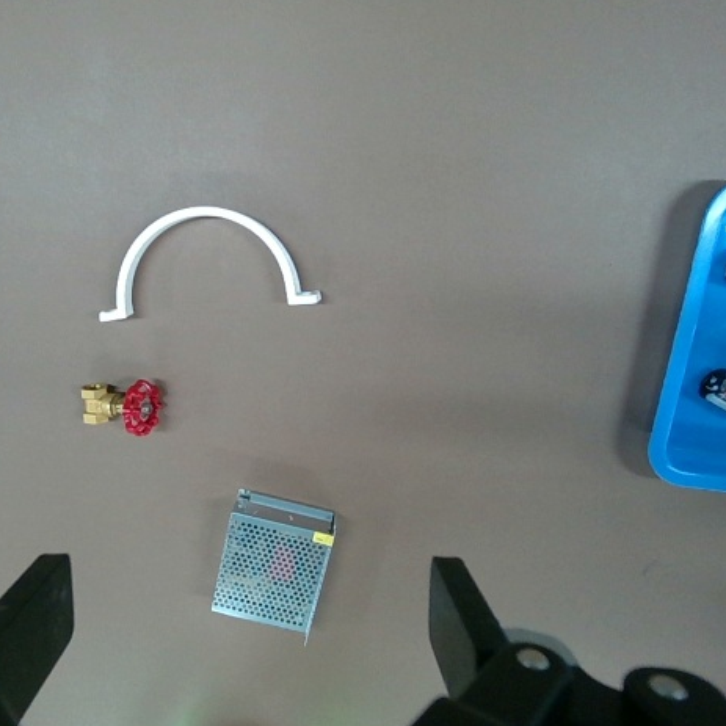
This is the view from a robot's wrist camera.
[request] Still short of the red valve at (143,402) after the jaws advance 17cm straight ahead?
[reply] yep
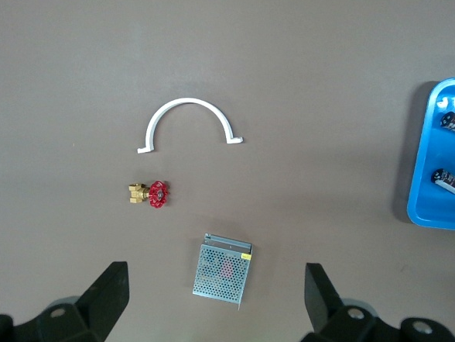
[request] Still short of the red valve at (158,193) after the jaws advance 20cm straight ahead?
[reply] yep
